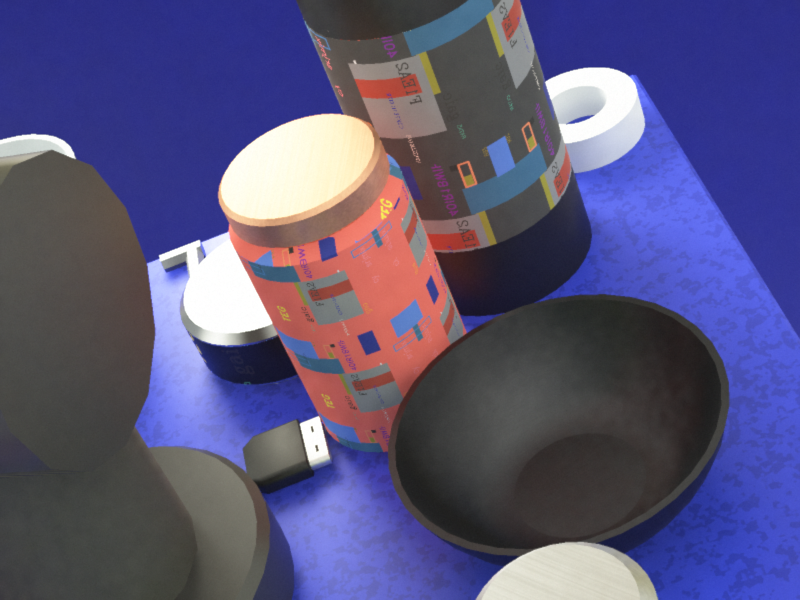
[request] Which is farther away in this picture, the point at [270, 115] or the bowl at [561, 427]?
[reply] The point at [270, 115]
[request] Distance from the plug at [287, 454] to the point at [131, 277]?
[reply] 152mm
[request] I need to know if the jar at [340, 269] is closer than 1000mm to the camera.
[reply] Yes
[request] Which is farther from the spot the photo was taken from, the point at [164, 277] or the point at [436, 142]?
[reply] The point at [164, 277]
[request] the point at [563, 65] further from lens than the plug at [287, 454]
[reply] Yes
[request] Find the distance between the point at [131, 277] and the camera.
[reply] 558mm
